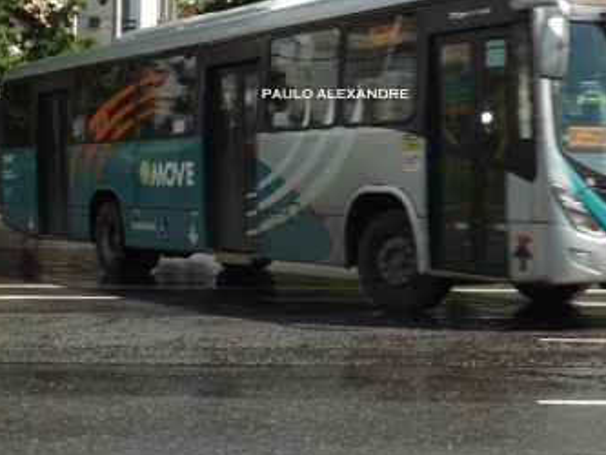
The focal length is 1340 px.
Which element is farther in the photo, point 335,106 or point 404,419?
point 335,106

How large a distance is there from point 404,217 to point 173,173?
436 cm

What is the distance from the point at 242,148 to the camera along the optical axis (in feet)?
48.9

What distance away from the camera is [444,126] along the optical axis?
12.0 metres

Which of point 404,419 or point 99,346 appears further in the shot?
point 99,346

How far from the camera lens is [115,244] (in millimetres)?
17745

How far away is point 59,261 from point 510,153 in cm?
1096

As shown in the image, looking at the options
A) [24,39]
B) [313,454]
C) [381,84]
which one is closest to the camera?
[313,454]

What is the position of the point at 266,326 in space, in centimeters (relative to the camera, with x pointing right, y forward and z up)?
(-31, 1151, -85)

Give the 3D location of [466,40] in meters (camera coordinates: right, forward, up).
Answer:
(1.43, 11.79, 1.63)

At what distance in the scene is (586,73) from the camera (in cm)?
1116

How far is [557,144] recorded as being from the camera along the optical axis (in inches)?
432

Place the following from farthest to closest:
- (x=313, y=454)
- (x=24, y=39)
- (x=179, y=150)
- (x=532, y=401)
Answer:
1. (x=24, y=39)
2. (x=179, y=150)
3. (x=532, y=401)
4. (x=313, y=454)

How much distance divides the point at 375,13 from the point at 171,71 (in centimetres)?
405

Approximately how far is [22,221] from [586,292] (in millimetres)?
9202

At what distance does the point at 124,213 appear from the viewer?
57.1ft

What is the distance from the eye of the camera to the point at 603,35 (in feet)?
37.1

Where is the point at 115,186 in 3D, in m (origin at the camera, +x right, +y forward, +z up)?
(-2.45, 17.58, 0.53)

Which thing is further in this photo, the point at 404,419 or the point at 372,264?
the point at 372,264

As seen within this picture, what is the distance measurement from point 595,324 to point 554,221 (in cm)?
125

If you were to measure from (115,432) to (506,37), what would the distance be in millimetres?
5831

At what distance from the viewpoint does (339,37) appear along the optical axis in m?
13.3

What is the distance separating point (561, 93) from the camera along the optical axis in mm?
11033
